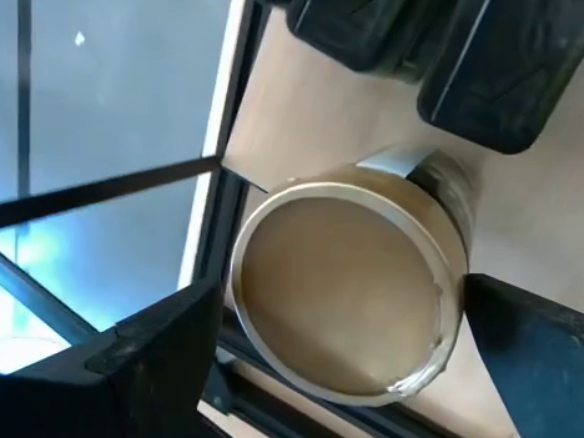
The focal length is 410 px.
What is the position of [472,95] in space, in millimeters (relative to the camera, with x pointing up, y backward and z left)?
(31, -98, -45)

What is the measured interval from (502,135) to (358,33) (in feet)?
0.15

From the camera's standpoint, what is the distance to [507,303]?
87 mm

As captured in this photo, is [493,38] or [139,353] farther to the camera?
[493,38]

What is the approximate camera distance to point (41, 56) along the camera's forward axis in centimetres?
148.3

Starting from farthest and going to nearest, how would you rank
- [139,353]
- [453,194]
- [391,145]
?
1. [391,145]
2. [453,194]
3. [139,353]

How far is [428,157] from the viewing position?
0.484ft

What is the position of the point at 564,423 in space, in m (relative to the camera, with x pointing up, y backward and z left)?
(-0.038, -0.071, -0.050)

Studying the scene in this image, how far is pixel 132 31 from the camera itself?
1277mm

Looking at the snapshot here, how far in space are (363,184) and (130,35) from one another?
141.9 centimetres

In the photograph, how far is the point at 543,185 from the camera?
164mm

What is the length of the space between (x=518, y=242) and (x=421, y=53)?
106mm

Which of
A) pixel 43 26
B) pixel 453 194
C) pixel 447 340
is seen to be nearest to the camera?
pixel 447 340

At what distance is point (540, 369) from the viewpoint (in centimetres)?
7.7

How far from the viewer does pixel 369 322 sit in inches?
3.68

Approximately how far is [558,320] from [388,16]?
7.9 centimetres

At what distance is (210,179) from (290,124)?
0.09m

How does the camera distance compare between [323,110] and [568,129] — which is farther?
[323,110]

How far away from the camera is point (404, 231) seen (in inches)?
3.37

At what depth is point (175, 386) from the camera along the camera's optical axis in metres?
0.08

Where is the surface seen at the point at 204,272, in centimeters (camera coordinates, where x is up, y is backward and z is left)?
(-3.9, -29.8, 6.4)

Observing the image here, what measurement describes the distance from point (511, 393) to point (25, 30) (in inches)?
73.65

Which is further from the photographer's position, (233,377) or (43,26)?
(43,26)
